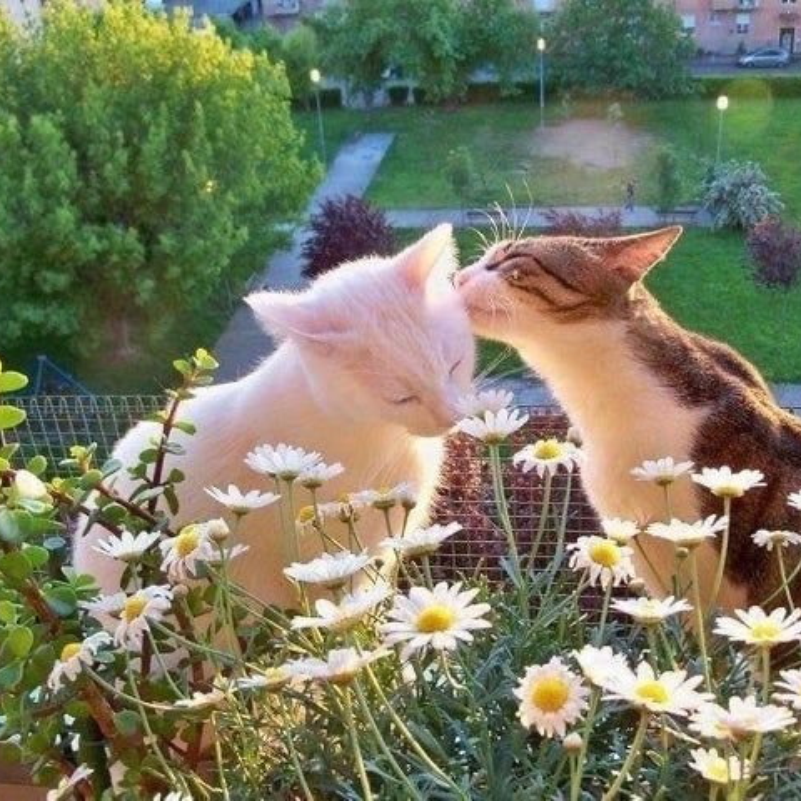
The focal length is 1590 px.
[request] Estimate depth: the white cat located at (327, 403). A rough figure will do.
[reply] Looks like 120 centimeters.
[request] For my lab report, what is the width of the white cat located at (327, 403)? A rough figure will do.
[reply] Roughly 21 centimeters.
